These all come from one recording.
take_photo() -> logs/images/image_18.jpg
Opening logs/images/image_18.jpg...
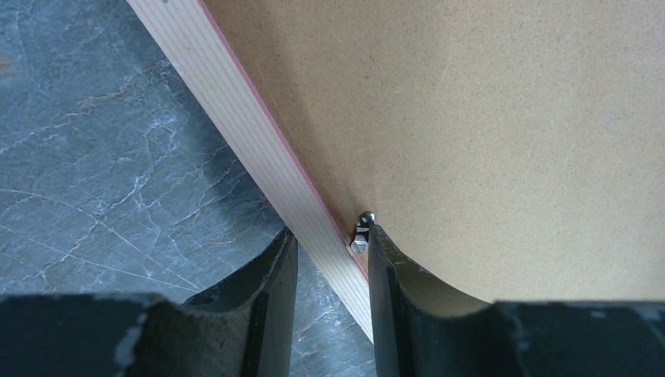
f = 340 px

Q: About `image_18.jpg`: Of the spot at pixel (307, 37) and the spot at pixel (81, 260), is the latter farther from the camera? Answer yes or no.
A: yes
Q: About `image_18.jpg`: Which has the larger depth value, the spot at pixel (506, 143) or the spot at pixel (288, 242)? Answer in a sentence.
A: The spot at pixel (506, 143) is more distant.
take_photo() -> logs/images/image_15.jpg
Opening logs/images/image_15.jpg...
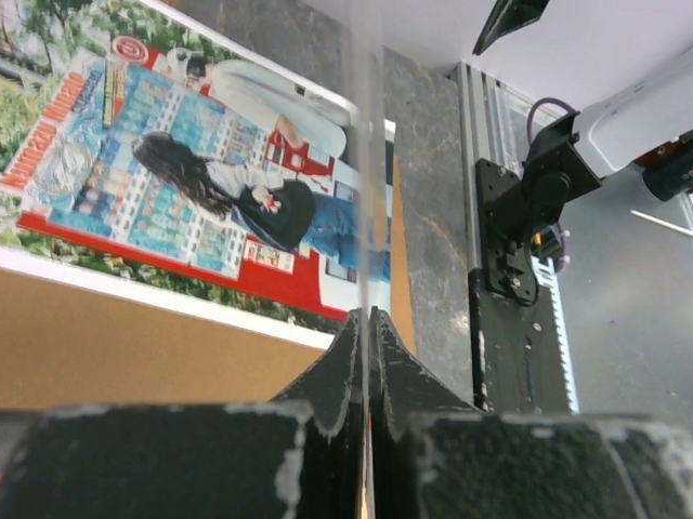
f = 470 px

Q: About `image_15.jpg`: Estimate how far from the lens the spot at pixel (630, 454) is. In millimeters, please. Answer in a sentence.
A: The camera is 30 millimeters from the spot at pixel (630, 454).
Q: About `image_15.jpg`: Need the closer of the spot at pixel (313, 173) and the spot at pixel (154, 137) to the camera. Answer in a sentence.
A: It looks like the spot at pixel (154, 137) is nearer.
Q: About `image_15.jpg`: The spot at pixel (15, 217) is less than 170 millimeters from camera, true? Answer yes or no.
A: no
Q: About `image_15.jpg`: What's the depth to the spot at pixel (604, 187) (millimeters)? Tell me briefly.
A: Somewhere near 729 millimeters.
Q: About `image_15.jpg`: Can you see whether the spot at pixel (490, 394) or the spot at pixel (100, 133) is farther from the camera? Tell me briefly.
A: Farther: the spot at pixel (490, 394)
